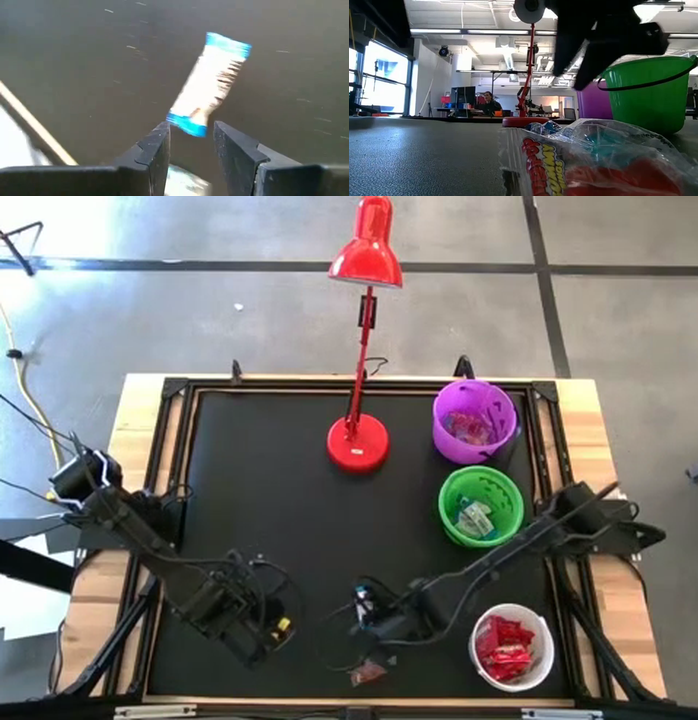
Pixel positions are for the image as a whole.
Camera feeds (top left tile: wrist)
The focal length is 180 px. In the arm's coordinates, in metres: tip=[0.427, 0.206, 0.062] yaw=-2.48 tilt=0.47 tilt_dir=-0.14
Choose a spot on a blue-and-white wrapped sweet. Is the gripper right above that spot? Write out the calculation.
Blue-and-white wrapped sweet: at (208, 82)
Going straight down, the gripper lands at: (210, 116)
Error right in the picture ≈ -0.002 m
Error up in the picture ≈ 0.032 m
Picture right, in the arm's axes = (cos(yaw), sin(yaw)) = (cos(-2.48), sin(-2.48)) = (-0.789, -0.614)
Picture up, in the arm's axes = (-sin(yaw), cos(yaw)) = (0.614, -0.789)
Move = error right × picture right + error up × picture up = -0.002 × (-0.789, -0.614) + 0.032 × (0.614, -0.789) = (0.021, -0.024) m
New position = tip + move = (0.427, 0.206) + (0.021, -0.024) = (0.448, 0.182) m
Distance to move = √(0.021² + (-0.024)²) = 0.032 m
Lined up (within 0.02 m)? 0.032 ≥ 0.02, so no
